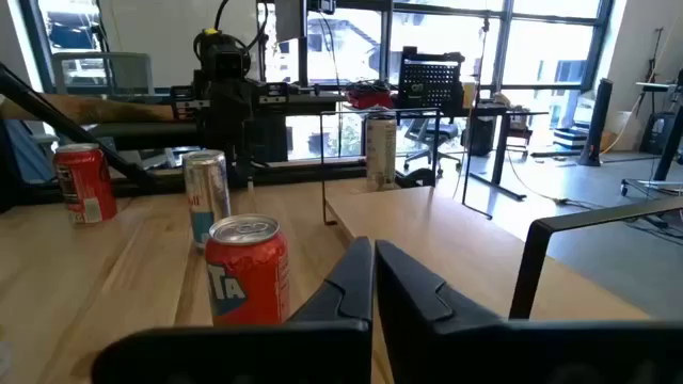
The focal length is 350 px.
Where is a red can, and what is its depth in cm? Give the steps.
Position in the image: (81, 170)
Edge pixels: (76, 144), (93, 222)
Size in the image = sqrt((93 - 76)**2 + (222 - 144)**2) = 80 px
Physical size ~ 12.1 cm
Distance = focal length * physical size / size in the image = 350 * 12.1 / 80 = 52.9 cm
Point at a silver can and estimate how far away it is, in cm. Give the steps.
Position in the image: (380, 121)
Edge pixels: (366, 151), (395, 151)
Size in the image = 395 - 366 = 29 px
Physical size ~ 5.4 cm
Distance = focal length * physical size / size in the image = 350 * 5.4 / 29 = 65.2 cm
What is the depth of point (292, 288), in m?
0.408
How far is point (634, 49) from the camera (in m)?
4.506
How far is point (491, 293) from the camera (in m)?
0.330
